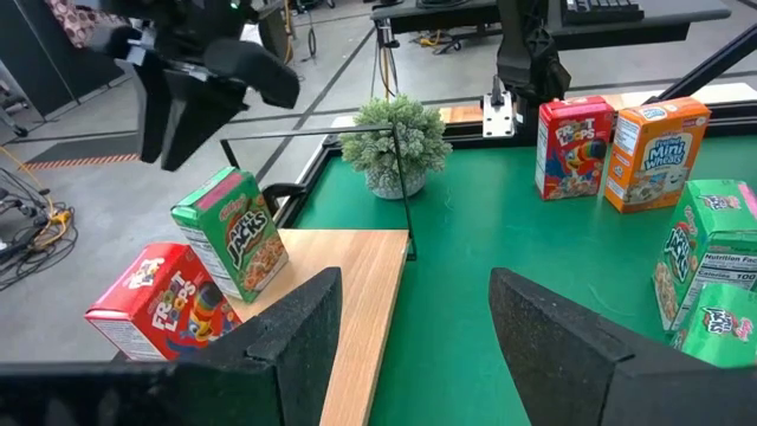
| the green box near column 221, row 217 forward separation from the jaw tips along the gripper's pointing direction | 0.236 metres |
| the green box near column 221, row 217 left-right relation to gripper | left |
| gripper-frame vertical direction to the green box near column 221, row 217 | down |
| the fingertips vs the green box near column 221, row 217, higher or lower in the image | lower |
